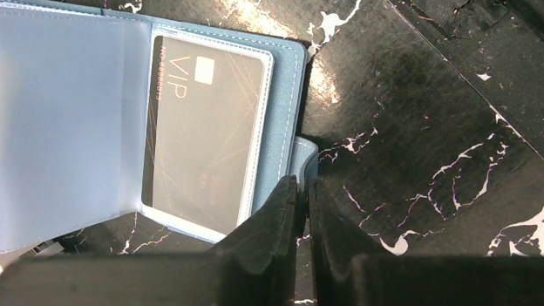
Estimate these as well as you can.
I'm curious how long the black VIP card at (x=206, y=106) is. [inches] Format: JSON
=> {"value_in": 3.3}
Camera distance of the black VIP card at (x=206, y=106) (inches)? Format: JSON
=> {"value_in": 6.7}
